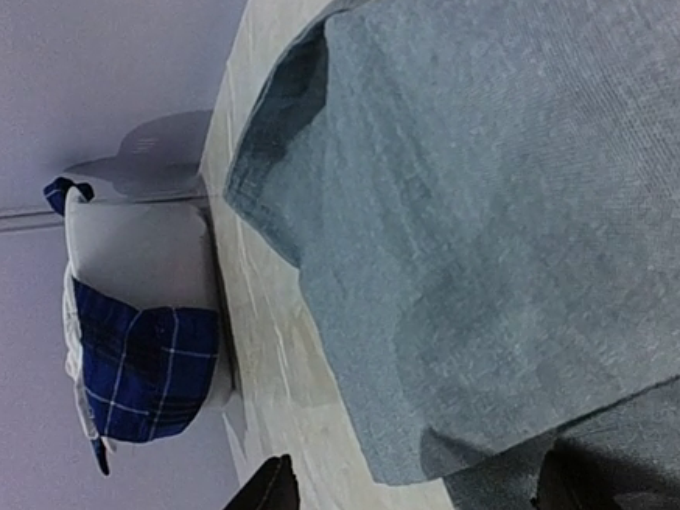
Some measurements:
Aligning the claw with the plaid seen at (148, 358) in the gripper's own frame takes 236 mm to the left and 211 mm down.
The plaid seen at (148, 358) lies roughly 415 mm from the fingertips.
